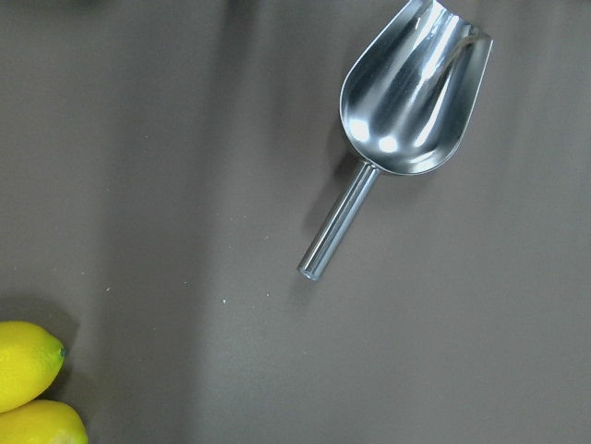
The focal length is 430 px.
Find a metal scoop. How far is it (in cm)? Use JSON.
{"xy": [409, 92], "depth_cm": 32.4}
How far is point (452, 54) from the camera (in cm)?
32.7
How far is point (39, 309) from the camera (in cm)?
35.9
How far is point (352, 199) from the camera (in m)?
0.309
